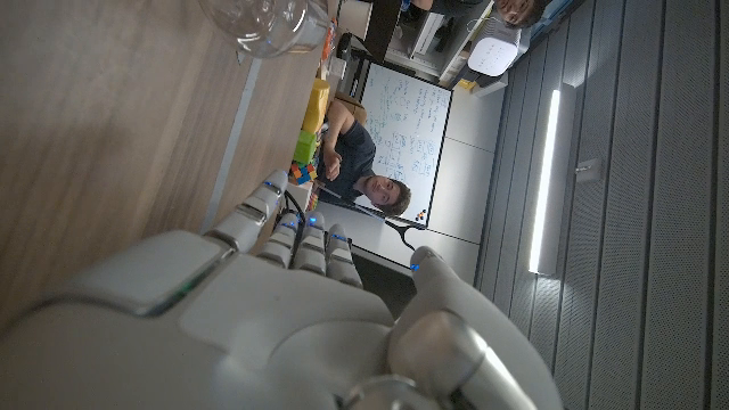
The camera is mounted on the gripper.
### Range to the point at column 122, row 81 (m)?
about 0.113 m

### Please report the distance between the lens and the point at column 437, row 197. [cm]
about 227.5 cm

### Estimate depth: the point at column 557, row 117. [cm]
about 167.0 cm

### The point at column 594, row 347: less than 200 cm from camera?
yes

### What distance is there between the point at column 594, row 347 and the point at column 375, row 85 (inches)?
about 80.3 in

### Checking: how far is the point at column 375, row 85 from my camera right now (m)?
about 2.055 m

